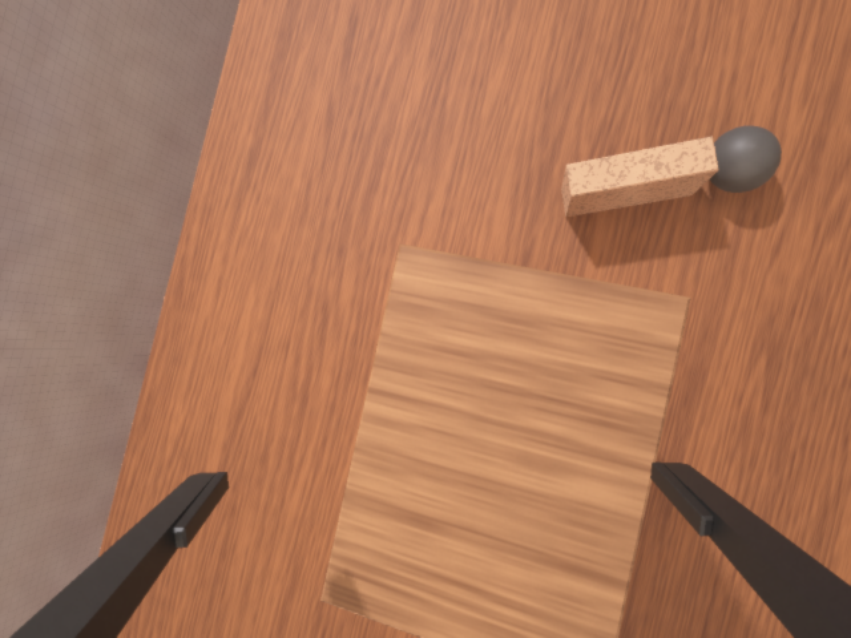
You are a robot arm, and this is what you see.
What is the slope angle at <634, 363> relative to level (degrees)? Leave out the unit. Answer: 0
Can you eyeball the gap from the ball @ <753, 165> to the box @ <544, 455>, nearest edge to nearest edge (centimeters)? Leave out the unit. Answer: 12
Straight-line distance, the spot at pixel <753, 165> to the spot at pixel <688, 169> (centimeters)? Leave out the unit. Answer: 4
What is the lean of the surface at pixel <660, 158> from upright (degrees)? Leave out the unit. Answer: 90
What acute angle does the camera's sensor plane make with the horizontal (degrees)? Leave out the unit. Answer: 13
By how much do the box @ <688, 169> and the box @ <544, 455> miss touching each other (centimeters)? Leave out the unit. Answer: 7
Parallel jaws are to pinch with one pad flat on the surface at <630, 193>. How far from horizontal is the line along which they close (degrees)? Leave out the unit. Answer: 0
